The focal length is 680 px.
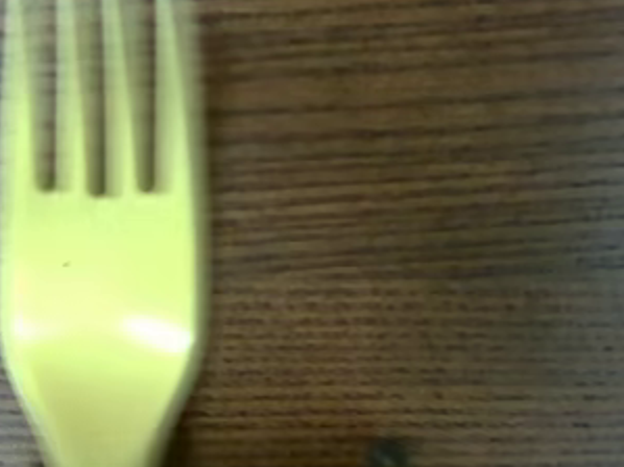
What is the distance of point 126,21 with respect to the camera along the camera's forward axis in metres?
0.084

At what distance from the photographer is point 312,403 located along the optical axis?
0.097 m

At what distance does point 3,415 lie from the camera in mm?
91

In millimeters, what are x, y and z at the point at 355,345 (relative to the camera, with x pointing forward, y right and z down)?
(97, 6, 16)

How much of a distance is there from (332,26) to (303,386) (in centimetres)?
4.9

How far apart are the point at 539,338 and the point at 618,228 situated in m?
0.019

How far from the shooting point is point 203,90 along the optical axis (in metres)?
0.088

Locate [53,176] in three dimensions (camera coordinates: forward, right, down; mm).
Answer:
(84, -33, -7)

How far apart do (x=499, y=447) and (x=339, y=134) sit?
0.169 feet

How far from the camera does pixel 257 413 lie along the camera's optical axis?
0.315 ft

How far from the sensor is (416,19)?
3.59 inches

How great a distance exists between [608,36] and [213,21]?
52 millimetres

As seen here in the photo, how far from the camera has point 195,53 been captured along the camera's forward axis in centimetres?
8.8

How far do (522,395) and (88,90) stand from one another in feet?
0.242

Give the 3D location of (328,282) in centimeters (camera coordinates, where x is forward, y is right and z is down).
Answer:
(9.5, 0.2, 0.7)

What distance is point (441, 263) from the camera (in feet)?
0.317

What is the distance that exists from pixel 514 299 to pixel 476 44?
35 millimetres

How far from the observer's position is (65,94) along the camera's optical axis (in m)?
0.084
